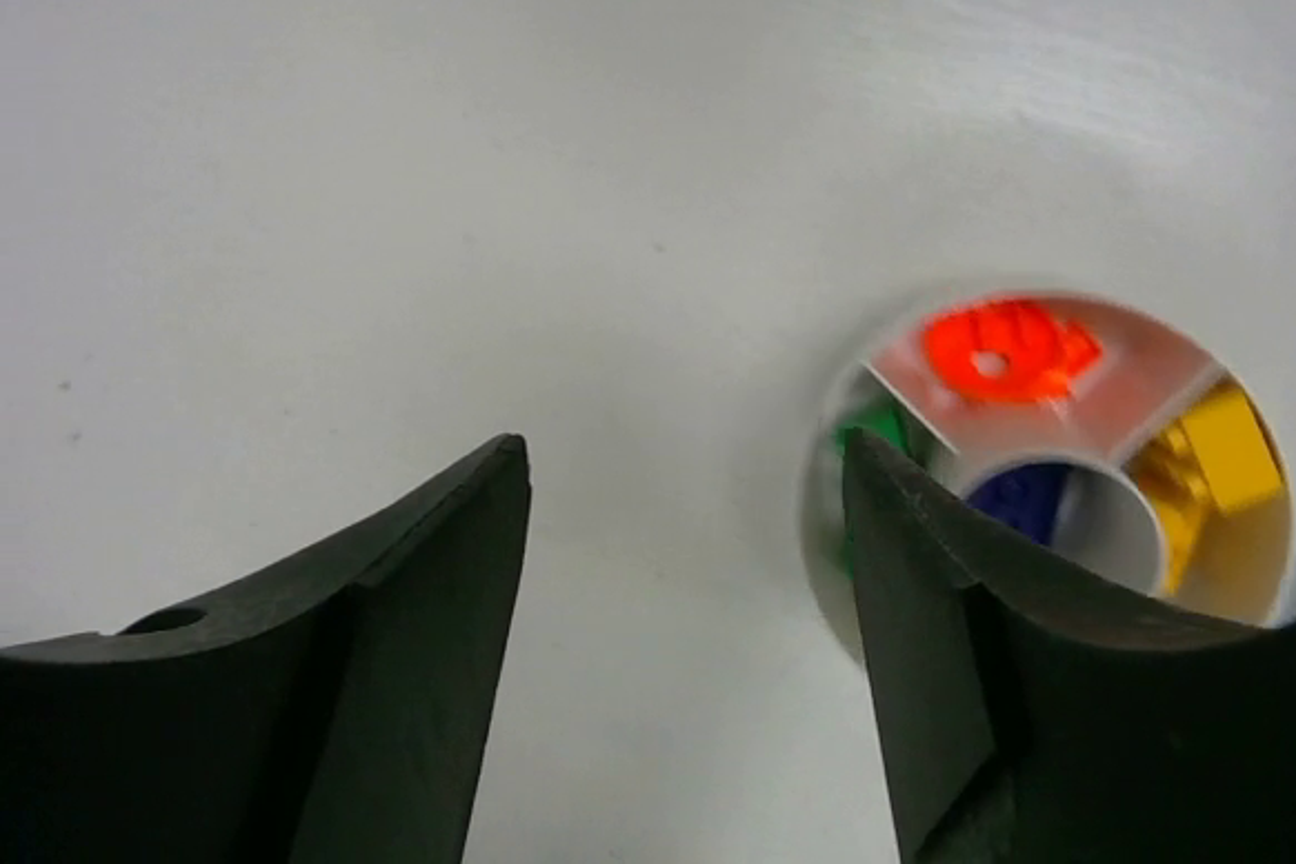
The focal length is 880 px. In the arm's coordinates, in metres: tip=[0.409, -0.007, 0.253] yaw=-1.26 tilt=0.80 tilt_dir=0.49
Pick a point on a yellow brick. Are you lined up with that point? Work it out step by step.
Yellow brick: pixel (1212, 454)
Spot straight below the gripper: (801, 334)
Error right in the picture ≈ 0.131 m
Error up in the picture ≈ -0.028 m
Picture right, in the arm's axes = (cos(yaw), sin(yaw)) = (cos(-1.26), sin(-1.26)) = (0.306, -0.952)
Picture up, in the arm's axes = (-sin(yaw), cos(yaw)) = (0.952, 0.306)
Move = error right × picture right + error up × picture up = 0.131 × (0.306, -0.952) + (-0.028) × (0.952, 0.306) = (0.013, -0.133) m
Goal = tip + move = (0.409, -0.007) + (0.013, -0.133) = (0.422, -0.140) m
Distance to move = √(0.013² + (-0.133)²) = 0.134 m
Lined up (within 0.02 m)? 0.134 ≥ 0.02, so no
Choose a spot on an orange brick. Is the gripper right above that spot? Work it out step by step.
Orange brick: pixel (1012, 354)
Spot straight below the gripper: (801, 334)
Error right in the picture ≈ 0.080 m
Error up in the picture ≈ -0.004 m
Picture right, in the arm's axes = (cos(yaw), sin(yaw)) = (cos(-1.26), sin(-1.26)) = (0.306, -0.952)
Picture up, in the arm's axes = (-sin(yaw), cos(yaw)) = (0.952, 0.306)
Move = error right × picture right + error up × picture up = 0.080 × (0.306, -0.952) + (-0.004) × (0.952, 0.306) = (0.021, -0.077) m
Goal = tip + move = (0.409, -0.007) + (0.021, -0.077) = (0.430, -0.084) m
Distance to move = √(0.021² + (-0.077)²) = 0.080 m
Lined up (within 0.02 m)? 0.080 ≥ 0.02, so no
